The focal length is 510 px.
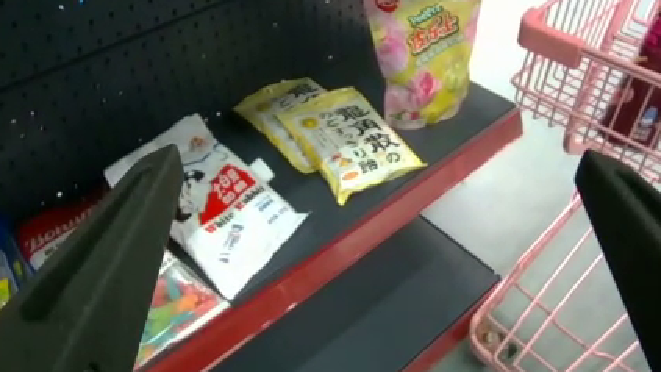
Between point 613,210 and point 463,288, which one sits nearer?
point 613,210

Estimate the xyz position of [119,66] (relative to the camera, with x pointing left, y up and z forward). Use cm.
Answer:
(24.8, 14.0, 60.8)

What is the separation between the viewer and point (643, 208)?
109 millimetres

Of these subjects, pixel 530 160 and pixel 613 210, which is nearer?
pixel 613 210

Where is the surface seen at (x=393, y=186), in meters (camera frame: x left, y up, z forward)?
(-0.074, -0.002, 0.615)

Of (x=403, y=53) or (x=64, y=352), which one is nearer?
(x=64, y=352)

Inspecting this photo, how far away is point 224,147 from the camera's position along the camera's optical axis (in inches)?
24.41

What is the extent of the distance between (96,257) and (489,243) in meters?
1.110

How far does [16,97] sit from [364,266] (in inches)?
24.26

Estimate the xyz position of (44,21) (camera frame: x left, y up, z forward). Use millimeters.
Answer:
(296, 170, 536)

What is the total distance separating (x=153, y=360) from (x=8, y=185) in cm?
28.1

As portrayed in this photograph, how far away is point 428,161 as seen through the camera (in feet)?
2.106

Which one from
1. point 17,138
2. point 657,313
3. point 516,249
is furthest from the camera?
point 516,249

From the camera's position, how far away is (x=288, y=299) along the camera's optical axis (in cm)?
55.8

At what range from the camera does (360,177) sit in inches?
23.89

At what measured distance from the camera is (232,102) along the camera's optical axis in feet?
2.400

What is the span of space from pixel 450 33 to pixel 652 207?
57.4 centimetres

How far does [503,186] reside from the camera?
1234 mm

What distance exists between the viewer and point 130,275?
0.327ft

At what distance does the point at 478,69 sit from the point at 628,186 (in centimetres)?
181.5

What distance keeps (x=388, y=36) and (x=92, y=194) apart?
16.18 inches

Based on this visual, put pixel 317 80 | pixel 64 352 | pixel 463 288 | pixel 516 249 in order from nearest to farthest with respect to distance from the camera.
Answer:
pixel 64 352
pixel 317 80
pixel 463 288
pixel 516 249

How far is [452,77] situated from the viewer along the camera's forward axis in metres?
0.671
